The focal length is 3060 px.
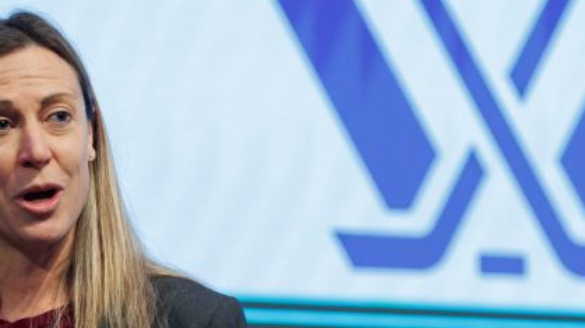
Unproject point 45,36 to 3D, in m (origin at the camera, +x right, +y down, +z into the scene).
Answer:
(-0.42, -0.22, 5.23)

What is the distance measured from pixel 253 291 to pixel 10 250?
6.44 ft

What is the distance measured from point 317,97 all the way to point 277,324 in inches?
21.7

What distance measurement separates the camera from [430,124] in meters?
7.23

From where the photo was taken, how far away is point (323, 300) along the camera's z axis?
23.3ft

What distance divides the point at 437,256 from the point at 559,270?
0.29 metres

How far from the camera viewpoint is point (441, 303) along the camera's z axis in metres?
7.13

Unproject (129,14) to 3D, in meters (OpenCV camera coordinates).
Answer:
(-0.38, -0.35, 7.21)

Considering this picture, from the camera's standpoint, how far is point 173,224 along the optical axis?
23.2 ft

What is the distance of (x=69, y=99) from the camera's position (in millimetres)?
5084

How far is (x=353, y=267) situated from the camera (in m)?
7.08

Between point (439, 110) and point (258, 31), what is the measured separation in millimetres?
466

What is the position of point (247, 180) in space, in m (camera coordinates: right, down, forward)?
(-0.10, 0.04, 7.15)

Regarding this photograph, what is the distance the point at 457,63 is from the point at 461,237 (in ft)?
1.41

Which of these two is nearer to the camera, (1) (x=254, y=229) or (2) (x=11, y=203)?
(2) (x=11, y=203)

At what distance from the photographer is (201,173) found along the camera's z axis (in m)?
7.13

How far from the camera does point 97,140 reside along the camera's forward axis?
523 centimetres

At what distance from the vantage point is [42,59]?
17.0 ft

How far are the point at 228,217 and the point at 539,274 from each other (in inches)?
29.2

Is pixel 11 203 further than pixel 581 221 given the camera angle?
No
